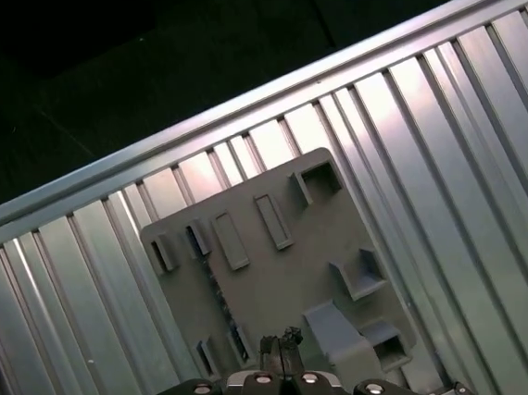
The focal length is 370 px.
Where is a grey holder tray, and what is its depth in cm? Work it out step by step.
Position in the image: (270, 255)
Opposite edges: (183, 337), (373, 251)
Size in the image = √((373 - 183)² + (337 - 251)²) = 209 px
Real size ≈ 20.1 cm
Distance = focal length · real size / size in the image = 370 · 20.1 / 209 = 35.6 cm
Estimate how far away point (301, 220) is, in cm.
36.4
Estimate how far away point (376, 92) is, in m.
0.38
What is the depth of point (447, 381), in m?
0.36
